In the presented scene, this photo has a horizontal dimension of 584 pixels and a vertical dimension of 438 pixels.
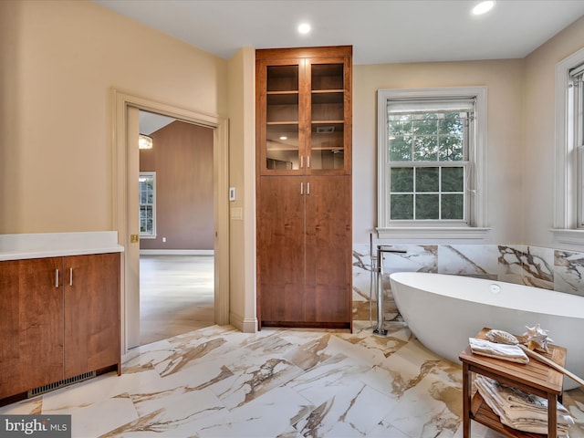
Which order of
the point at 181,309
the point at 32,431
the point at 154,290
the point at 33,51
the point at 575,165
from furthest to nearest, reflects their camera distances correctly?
the point at 154,290 > the point at 181,309 > the point at 575,165 > the point at 33,51 > the point at 32,431

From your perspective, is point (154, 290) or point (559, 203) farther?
point (154, 290)

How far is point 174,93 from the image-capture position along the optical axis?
246cm

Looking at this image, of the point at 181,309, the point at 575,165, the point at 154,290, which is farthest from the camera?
the point at 154,290

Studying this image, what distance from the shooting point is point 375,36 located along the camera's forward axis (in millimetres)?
2438

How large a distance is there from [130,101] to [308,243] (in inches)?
76.3

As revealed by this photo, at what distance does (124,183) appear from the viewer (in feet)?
7.21

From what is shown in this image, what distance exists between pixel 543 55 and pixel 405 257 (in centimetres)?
228

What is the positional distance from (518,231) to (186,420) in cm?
332

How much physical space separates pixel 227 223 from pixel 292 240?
709mm

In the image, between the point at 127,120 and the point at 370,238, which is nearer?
the point at 127,120

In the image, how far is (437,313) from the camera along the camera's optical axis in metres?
2.03

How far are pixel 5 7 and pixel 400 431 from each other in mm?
3442

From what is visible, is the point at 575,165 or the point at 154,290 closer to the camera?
the point at 575,165

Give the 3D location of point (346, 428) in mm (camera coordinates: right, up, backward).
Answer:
(287, -1106, -1435)

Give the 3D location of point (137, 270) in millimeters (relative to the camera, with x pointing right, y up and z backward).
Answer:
(-1336, -445, -2348)

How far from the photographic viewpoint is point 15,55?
5.77ft

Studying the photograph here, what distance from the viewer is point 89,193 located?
79.7 inches

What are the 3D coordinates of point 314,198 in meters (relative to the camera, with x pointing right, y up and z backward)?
(0.22, 0.20, -2.62)

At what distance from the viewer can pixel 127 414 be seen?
153cm

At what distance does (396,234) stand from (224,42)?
2517mm

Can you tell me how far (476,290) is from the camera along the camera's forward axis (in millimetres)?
2535

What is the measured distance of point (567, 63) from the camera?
2.31 meters
